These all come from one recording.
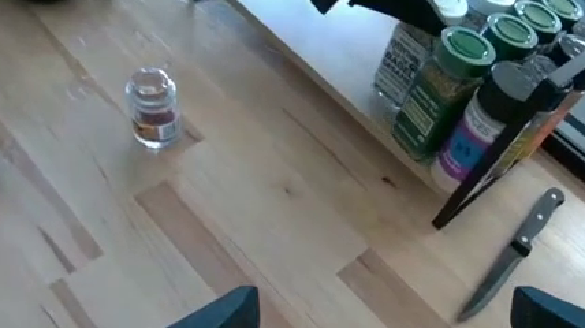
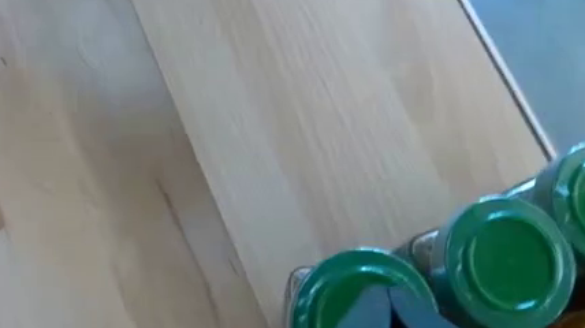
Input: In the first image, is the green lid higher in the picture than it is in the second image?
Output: yes
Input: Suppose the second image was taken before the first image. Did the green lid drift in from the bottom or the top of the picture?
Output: the bottom
